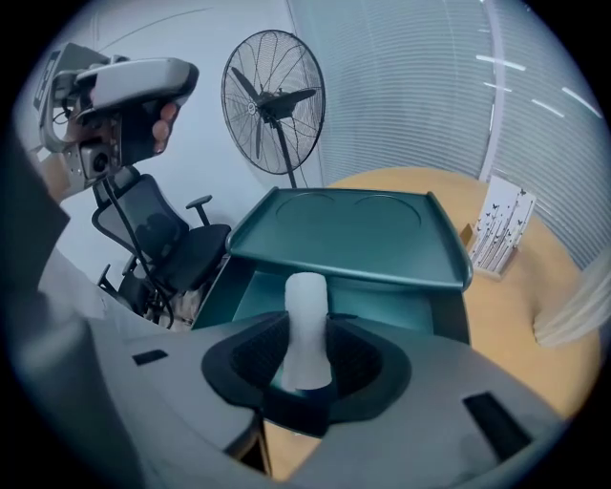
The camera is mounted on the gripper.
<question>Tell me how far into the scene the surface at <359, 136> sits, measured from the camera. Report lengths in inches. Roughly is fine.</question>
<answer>29 inches</answer>
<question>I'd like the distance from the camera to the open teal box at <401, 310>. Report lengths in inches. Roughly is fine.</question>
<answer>5 inches</answer>
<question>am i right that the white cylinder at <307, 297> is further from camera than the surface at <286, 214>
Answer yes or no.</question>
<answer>no</answer>
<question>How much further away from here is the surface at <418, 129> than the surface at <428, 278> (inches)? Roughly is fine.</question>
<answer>14 inches</answer>
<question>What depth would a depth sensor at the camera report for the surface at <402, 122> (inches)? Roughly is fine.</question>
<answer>19 inches</answer>
